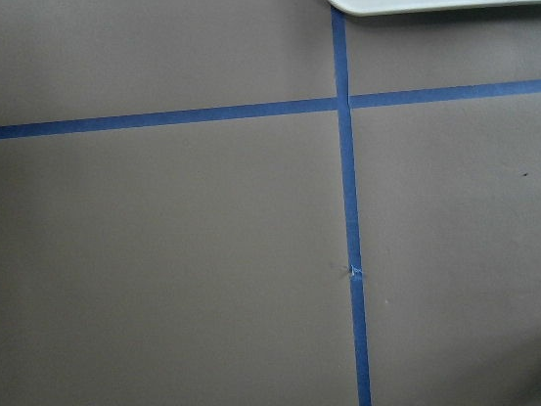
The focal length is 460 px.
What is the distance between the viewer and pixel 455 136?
35.2 cm

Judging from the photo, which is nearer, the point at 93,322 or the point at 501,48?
the point at 501,48

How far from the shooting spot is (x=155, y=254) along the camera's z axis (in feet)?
1.198

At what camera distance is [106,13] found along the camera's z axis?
35.1cm

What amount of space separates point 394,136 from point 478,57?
0.286 ft

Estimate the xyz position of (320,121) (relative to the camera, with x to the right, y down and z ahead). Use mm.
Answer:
(39, -63, 354)

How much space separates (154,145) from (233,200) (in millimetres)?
76

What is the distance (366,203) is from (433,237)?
2.35 inches

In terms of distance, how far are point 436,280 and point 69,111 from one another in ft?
1.047

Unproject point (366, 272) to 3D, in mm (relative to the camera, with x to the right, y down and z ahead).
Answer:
(76, 55, 363)

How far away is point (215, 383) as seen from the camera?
0.373 meters

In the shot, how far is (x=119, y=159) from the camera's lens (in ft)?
1.180

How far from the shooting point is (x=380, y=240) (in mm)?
360

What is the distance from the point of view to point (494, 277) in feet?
1.183

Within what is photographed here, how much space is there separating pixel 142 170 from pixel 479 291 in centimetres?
28.4

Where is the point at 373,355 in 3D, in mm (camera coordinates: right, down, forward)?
(83, 123, 368)

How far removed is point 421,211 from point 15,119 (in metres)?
0.329

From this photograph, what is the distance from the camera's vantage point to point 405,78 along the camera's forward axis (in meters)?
0.350

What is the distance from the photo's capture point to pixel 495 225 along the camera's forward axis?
0.357m
